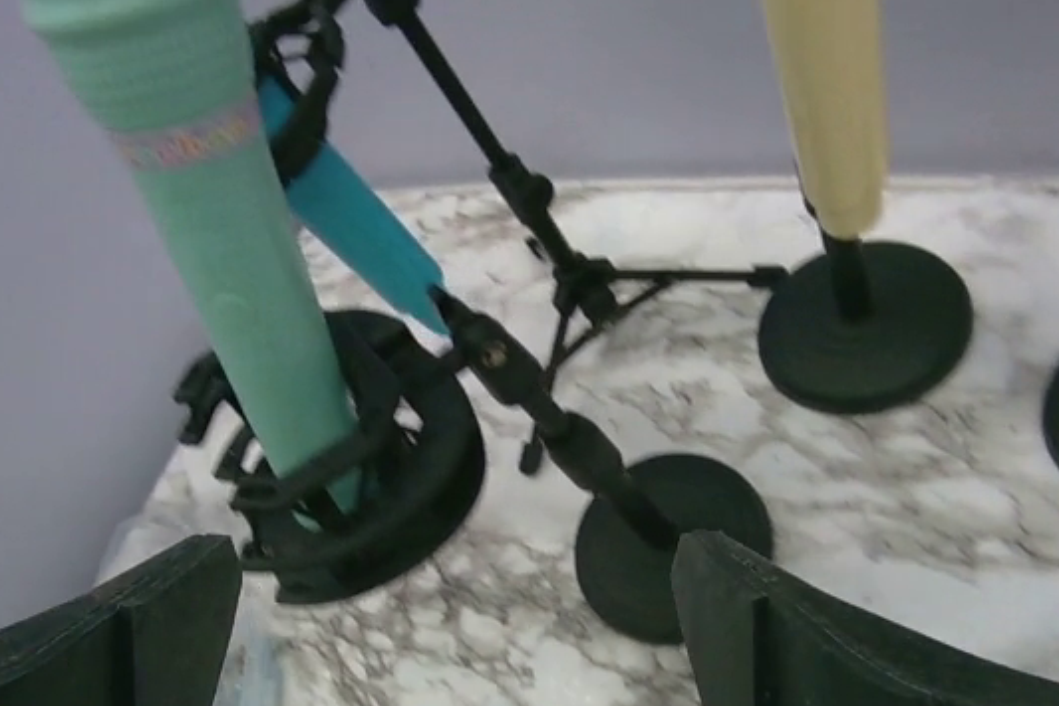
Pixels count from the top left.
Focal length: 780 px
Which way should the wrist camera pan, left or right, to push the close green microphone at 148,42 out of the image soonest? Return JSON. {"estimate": "right"}
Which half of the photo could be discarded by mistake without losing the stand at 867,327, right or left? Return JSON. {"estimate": "left"}
